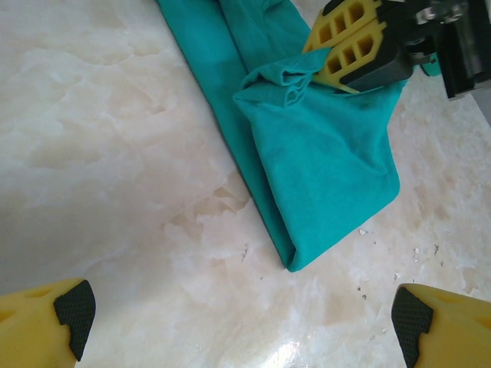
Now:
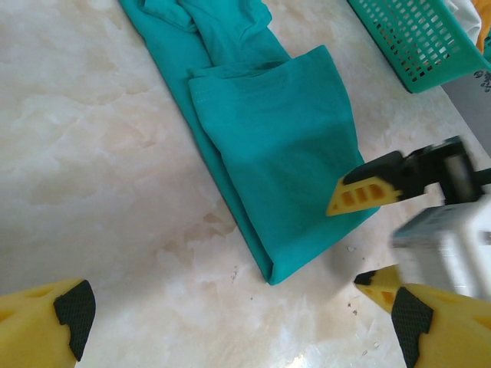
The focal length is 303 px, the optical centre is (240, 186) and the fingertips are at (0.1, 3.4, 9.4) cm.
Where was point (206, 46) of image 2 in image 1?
[225, 13]
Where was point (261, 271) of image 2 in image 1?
[280, 254]
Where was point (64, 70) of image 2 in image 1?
[68, 24]
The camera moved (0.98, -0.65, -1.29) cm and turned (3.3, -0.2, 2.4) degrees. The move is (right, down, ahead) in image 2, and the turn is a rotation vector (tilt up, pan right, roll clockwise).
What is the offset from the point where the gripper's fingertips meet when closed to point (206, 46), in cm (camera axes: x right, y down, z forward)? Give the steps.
Match in image 1: (225, 13)
Lens distortion: too large to triangulate
Estimated depth ≈ 27.6 cm
Right of the camera = (x - centre x) · depth / focal length = (206 - 240) · 27.6 / 303 = -3.1 cm
Down from the camera = (y - centre y) · depth / focal length = (46 - 186) · 27.6 / 303 = -12.8 cm
Offset = (right, down, depth) - fingertips = (-3.1, -12.8, 27.6) - (0.1, 3.4, 9.4) = (-3.2, -16.2, 18.2) cm
Is that point where the fingertips would close? no
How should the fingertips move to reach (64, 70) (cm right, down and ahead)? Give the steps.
Match in image 1: (68, 24)
Lens distortion: small
Without the rotation = (68, 24) rotated by (-3.3, 0.2, -2.4) degrees = (68, 53)
Disparity in y = 53 - 70 = -17 px
Pixels from centre = 53 - 186 = -133 px
Depth = (focal length · move down - pixels from centre · move ahead) / disparity = (303 · (-0.65) - (-133) · (-1.29)) / (-17) = (-196.95 - 171.57) / (-17) = -368.52 / (-17) = 21.7 cm
Right of the camera ≈ -12.8 cm
Down from the camera ≈ -8.5 cm
Offset = (right, down, depth) - fingertips = (-12.8, -8.5, 21.7) - (0.1, 3.4, 9.4) = (-12.9, -11.9, 12.3) cm
Is that point where the fingertips would close? no
